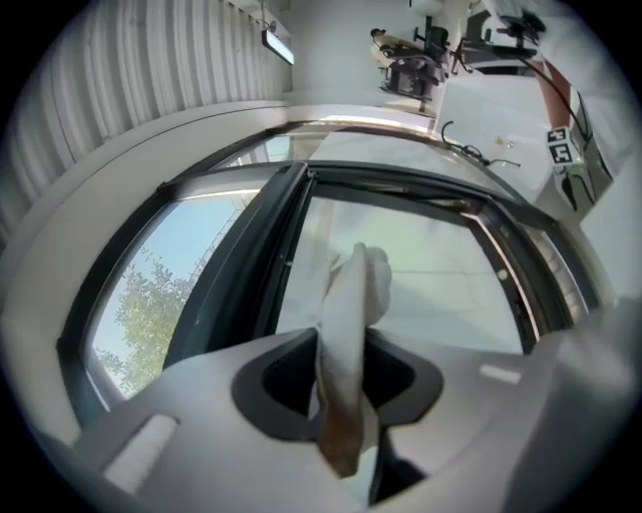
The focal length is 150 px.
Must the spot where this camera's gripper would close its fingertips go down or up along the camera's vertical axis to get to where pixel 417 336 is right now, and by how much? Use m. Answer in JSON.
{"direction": "down", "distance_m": 0.100}

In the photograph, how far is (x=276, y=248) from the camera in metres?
0.27

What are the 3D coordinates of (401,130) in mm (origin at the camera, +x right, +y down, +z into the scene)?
(1001, -1652, 1557)

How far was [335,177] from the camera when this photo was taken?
463 mm

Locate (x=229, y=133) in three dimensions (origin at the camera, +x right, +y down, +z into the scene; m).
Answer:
(-0.919, -1.147, 1.060)

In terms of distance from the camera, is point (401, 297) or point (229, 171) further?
point (229, 171)

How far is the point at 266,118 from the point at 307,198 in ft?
7.29

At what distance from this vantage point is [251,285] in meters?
0.21

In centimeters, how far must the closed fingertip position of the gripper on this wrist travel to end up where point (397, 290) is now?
24.1

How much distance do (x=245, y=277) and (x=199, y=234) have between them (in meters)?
0.40

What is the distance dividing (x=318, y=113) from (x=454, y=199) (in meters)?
2.74

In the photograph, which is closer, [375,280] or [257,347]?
[257,347]

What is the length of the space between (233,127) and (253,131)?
0.35 metres

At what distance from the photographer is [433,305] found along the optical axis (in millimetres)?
280

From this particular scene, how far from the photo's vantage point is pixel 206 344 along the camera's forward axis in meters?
0.13

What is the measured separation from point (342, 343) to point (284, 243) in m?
0.23

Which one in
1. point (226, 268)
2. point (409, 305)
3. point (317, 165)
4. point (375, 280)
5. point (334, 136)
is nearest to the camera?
point (375, 280)

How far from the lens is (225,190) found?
550 mm

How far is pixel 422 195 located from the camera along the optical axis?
1.559 feet

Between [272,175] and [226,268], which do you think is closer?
[226,268]

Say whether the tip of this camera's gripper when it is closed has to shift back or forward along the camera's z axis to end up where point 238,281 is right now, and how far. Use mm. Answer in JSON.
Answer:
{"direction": "forward", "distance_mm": 85}

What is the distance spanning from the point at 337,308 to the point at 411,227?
0.46 meters

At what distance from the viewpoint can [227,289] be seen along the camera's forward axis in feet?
0.60

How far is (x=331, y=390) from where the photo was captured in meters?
0.09

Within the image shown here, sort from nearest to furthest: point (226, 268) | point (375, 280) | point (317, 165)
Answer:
point (375, 280)
point (226, 268)
point (317, 165)

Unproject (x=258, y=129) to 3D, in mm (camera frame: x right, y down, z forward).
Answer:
(-841, -1550, 1467)

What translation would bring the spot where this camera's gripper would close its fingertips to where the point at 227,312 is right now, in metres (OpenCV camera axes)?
(-0.135, 0.021, 0.058)
